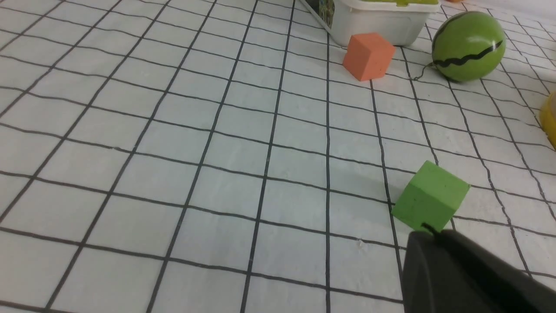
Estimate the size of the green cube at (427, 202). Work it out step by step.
True span ≈ 4.8 cm
Edges: (411, 228), (448, 172)
Apparent span = √((448 - 411)² + (228 - 172)²) = 67 px
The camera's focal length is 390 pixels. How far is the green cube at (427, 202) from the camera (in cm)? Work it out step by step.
Distance = focal length × true span / apparent span = 390 × 4.8 / 67 = 27.9 cm
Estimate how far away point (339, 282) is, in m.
0.24
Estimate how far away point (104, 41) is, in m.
0.38
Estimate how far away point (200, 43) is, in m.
0.41
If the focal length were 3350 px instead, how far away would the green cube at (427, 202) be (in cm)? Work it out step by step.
Distance = focal length × true span / apparent span = 3350 × 4.8 / 67 = 240.0 cm
